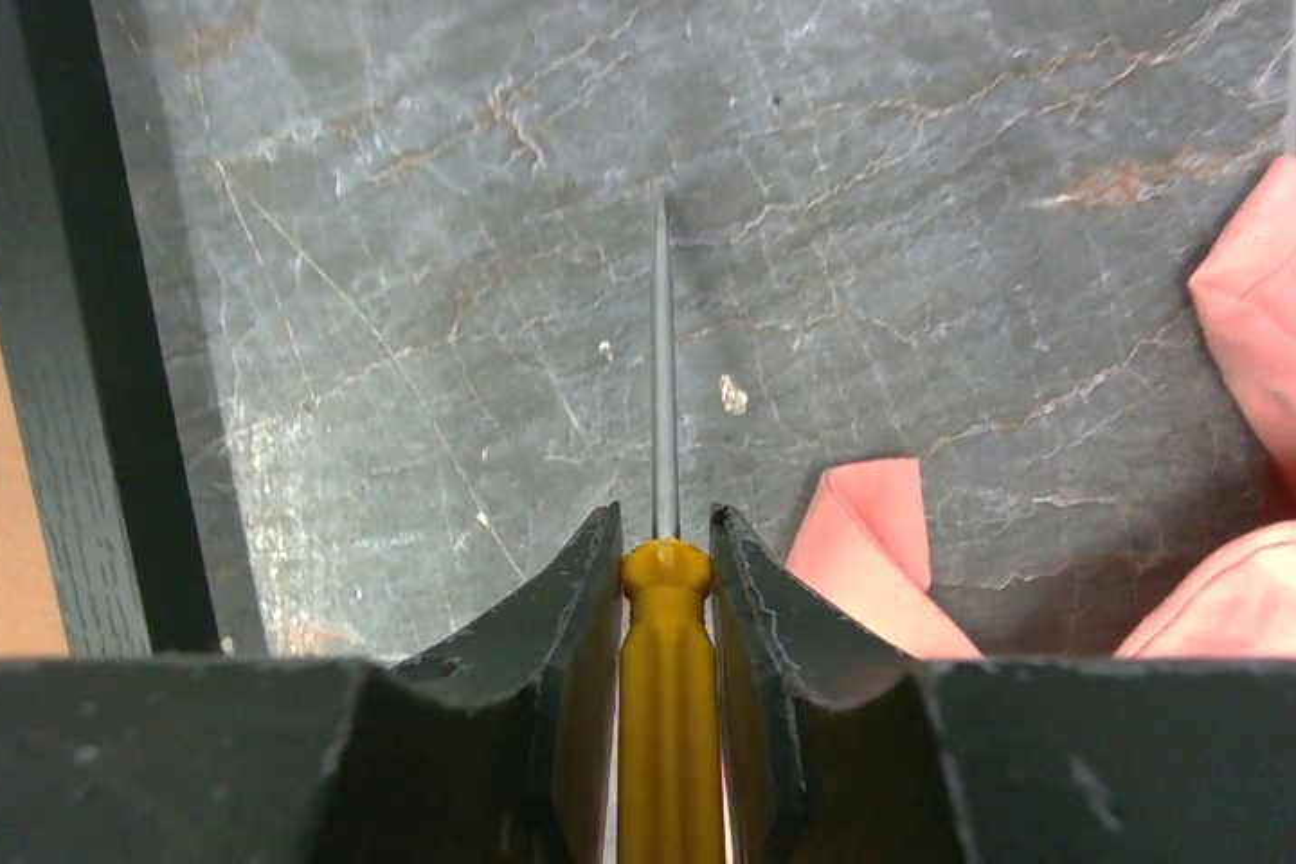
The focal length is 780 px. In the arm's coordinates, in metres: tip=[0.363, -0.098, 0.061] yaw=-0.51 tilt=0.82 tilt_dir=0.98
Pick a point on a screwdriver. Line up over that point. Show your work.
Screwdriver: at (670, 823)
Spot straight below the gripper: (666, 522)
Offset right in the image ≈ -0.003 m
Offset up in the image ≈ -0.027 m
Image right, in the arm's axes = (cos(yaw), sin(yaw)) = (cos(-0.51), sin(-0.51)) = (0.873, -0.488)
Image up, in the arm's axes = (-sin(yaw), cos(yaw)) = (0.488, 0.873)
Move = offset right × image right + offset up × image up = -0.003 × (0.873, -0.488) + (-0.027) × (0.488, 0.873) = (-0.016, -0.022) m
New position = tip + move = (0.363, -0.098) + (-0.016, -0.022) = (0.347, -0.120) m
Length of the move = √((-0.016)² + (-0.022)²) = 0.027 m
Lined up already (within 0.02 m)? 0.027 ≥ 0.02, so no
